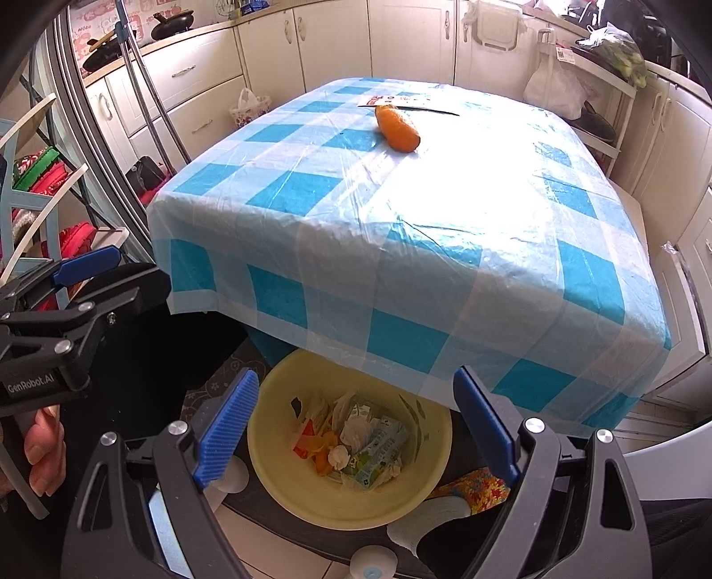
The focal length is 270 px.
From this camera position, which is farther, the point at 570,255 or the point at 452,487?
the point at 452,487

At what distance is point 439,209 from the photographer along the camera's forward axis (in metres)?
0.167

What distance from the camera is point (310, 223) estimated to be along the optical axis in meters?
0.163

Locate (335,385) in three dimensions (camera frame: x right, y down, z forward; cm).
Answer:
(-3.1, 13.2, 40.2)

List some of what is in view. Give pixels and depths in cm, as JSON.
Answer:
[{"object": "card", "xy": [391, 100], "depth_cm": 32.8}]

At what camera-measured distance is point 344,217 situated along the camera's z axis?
0.163m

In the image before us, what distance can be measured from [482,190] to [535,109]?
0.395 metres

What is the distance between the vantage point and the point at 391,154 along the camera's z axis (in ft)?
0.713

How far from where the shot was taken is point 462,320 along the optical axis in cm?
15.6

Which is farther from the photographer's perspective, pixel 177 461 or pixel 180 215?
pixel 180 215

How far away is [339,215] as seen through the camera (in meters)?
0.165

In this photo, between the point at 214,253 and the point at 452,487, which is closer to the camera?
the point at 214,253

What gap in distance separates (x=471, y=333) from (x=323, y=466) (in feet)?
1.163

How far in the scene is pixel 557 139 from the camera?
26.1 cm

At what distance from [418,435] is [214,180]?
1.310 ft

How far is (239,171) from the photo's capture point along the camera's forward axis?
21.8 centimetres

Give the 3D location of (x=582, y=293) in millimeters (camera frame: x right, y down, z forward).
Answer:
(133, -3, 120)

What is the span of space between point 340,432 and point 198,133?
1.374m
